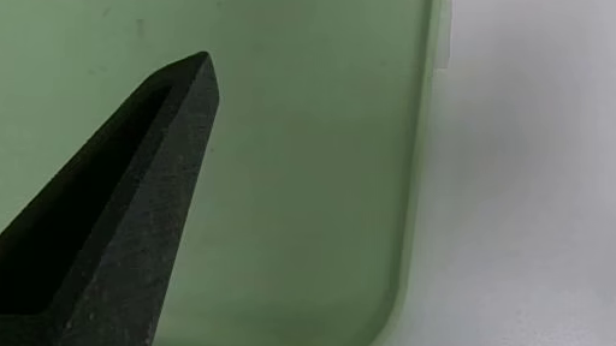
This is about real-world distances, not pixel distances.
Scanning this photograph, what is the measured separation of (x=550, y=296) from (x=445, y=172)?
54mm

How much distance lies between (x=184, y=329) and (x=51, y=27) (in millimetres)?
122

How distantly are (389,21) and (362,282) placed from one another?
93 millimetres

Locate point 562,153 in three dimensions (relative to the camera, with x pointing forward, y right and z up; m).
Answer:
(0.258, 0.087, 0.006)

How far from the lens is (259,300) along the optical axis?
275mm

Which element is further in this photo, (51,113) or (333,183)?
(51,113)

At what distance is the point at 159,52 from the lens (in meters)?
0.294

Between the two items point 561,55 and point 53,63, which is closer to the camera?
point 561,55

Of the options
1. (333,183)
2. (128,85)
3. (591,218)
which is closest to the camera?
(591,218)

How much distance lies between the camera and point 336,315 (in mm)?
269

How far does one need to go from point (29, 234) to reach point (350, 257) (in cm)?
18.8

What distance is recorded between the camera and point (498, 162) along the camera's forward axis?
0.263 meters

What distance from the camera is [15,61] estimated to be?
30.5 cm

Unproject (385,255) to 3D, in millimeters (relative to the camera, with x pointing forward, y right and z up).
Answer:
(267, 27, -28)

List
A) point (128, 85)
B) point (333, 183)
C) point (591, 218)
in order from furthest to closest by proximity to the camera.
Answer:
point (128, 85)
point (333, 183)
point (591, 218)

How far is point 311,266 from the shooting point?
0.273 metres

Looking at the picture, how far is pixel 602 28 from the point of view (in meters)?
0.260

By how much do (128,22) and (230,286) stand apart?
4.09 inches

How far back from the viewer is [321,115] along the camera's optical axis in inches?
10.95

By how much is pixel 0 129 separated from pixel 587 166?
0.210 metres

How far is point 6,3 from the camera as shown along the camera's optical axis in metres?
0.309

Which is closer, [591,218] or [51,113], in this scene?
[591,218]

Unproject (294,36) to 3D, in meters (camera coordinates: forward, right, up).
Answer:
(0.284, -0.004, 0.049)
